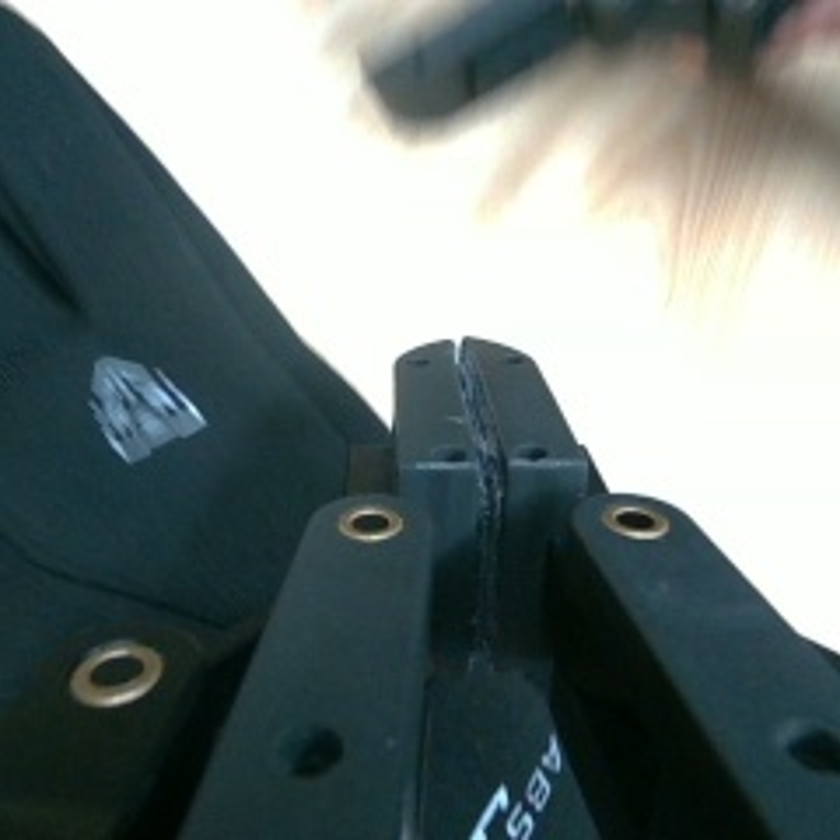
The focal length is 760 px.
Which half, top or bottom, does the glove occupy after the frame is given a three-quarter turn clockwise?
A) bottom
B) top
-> A
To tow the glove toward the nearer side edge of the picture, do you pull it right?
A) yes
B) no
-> B
